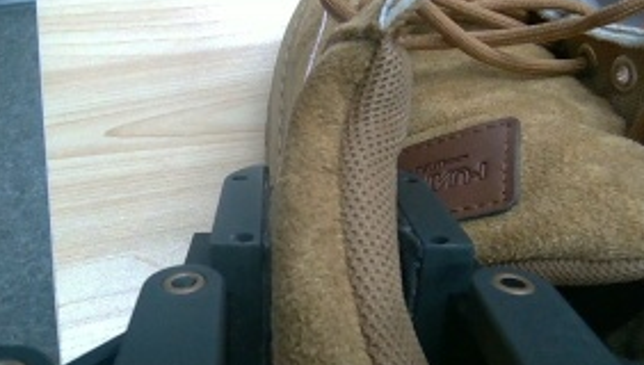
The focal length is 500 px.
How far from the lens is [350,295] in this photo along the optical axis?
0.07 metres

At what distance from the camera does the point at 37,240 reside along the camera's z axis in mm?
800

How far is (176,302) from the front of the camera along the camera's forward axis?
0.226 ft

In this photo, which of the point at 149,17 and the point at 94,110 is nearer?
the point at 94,110

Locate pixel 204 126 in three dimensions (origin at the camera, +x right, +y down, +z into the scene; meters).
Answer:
(-0.055, -0.026, 0.229)

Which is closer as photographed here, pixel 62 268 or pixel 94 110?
pixel 62 268

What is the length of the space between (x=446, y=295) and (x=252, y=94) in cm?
17.9

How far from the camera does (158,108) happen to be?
0.23 metres

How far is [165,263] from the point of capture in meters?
0.20

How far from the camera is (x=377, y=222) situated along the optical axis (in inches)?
3.19

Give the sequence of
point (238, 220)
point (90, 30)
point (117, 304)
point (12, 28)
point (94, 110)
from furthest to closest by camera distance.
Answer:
point (12, 28), point (90, 30), point (94, 110), point (117, 304), point (238, 220)

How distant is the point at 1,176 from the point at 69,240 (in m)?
0.80

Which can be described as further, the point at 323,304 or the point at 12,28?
the point at 12,28

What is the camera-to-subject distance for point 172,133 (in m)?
0.23

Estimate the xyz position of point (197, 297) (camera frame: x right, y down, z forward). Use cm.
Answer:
(-1.8, 1.7, 7.0)

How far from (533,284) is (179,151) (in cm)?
17.7

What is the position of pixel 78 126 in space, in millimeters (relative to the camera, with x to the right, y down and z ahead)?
(-111, -26, 221)

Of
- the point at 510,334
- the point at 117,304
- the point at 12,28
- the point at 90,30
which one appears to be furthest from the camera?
the point at 12,28

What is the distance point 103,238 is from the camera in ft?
0.65

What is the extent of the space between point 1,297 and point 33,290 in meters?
0.05

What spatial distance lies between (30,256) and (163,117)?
70.9cm

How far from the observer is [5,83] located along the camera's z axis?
923 mm

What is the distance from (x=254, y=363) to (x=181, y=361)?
2.8 cm
